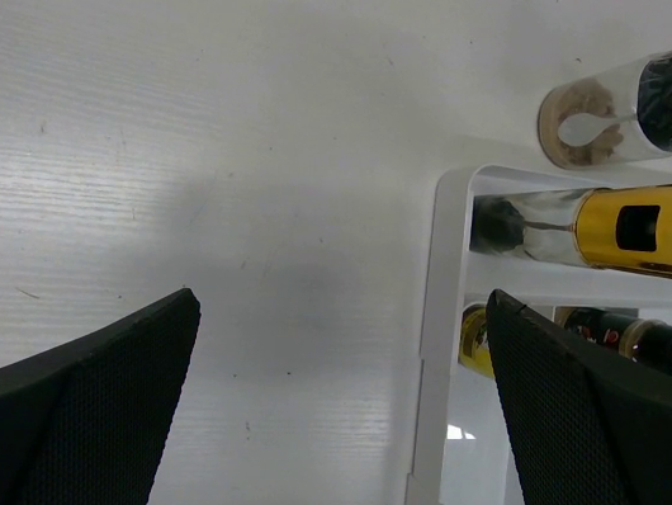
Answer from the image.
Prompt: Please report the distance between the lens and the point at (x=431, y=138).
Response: 33.8cm

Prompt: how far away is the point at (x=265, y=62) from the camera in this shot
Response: 30.1cm

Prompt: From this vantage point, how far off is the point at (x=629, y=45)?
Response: 38.4cm

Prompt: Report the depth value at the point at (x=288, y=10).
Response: 30.2cm

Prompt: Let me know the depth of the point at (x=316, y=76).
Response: 31.1cm

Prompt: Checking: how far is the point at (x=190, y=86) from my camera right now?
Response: 28.9cm

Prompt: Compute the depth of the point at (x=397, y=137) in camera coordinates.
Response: 33.0cm

